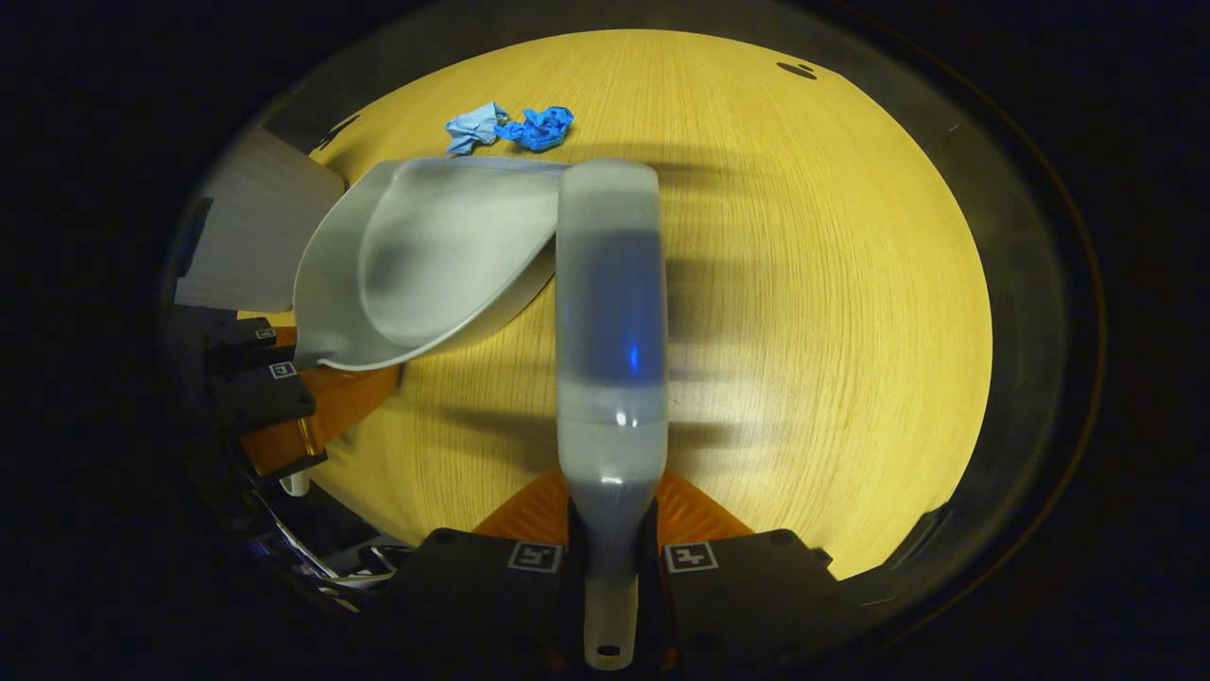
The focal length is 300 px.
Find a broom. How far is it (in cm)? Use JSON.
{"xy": [610, 322], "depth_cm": 8.1}
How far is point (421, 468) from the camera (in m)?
0.167
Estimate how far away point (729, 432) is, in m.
0.138
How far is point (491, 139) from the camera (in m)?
0.154
